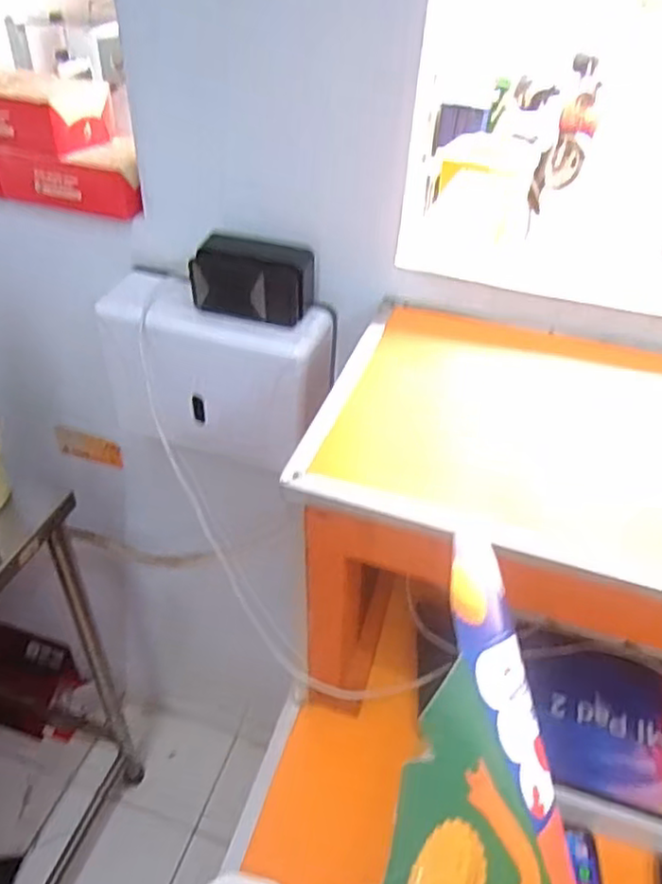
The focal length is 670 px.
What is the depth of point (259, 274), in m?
0.68
